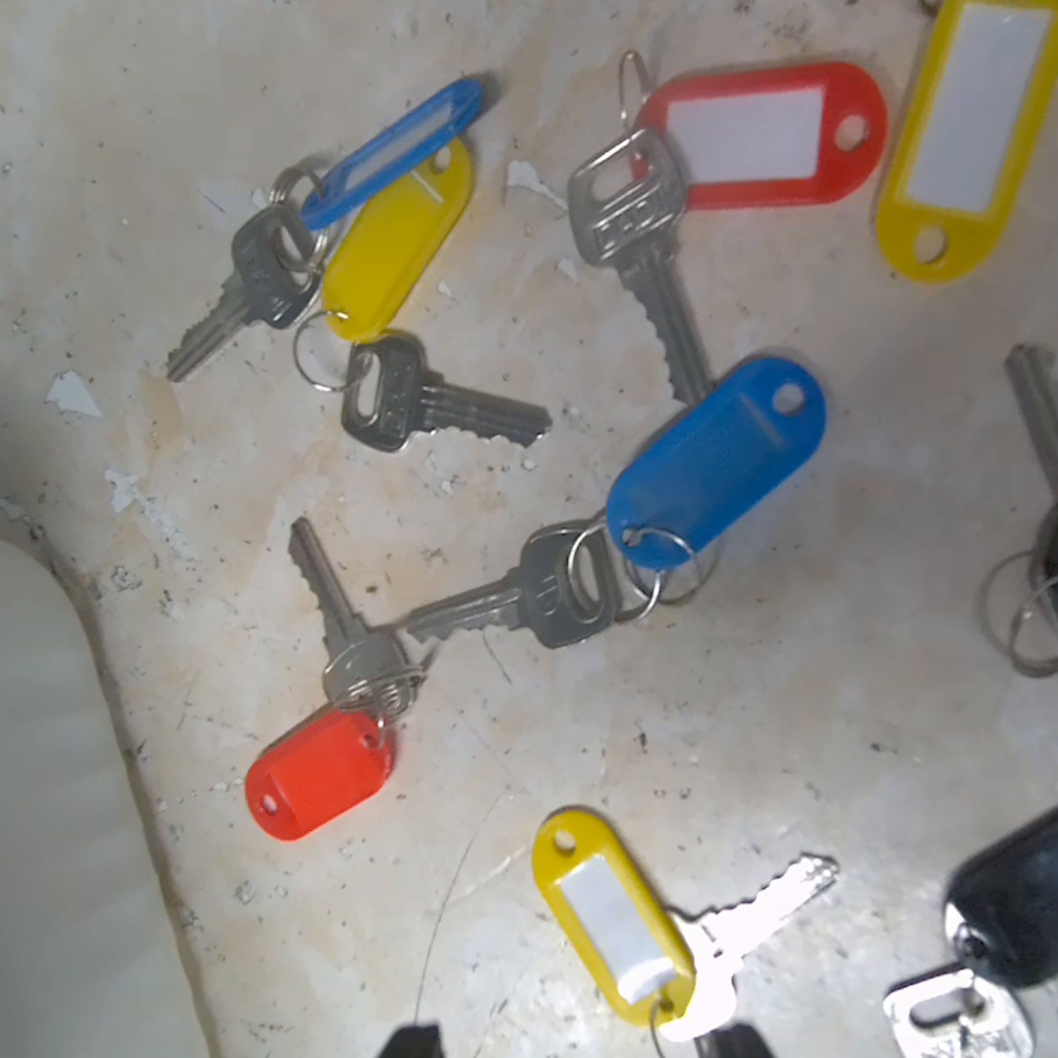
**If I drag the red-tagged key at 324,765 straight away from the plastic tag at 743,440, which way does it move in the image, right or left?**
Left

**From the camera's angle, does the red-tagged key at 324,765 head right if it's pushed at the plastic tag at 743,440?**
Yes

